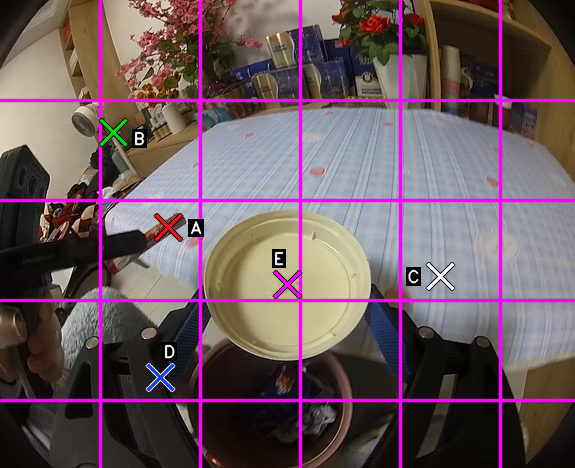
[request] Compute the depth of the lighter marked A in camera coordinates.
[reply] The camera is 168 mm from the lighter marked A.
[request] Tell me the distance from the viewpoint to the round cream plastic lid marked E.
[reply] 119 mm.
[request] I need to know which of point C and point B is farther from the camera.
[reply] I'd go with point B.
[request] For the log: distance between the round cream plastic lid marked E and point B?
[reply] Around 1910 mm.
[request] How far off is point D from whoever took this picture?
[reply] Depth: 50 mm.
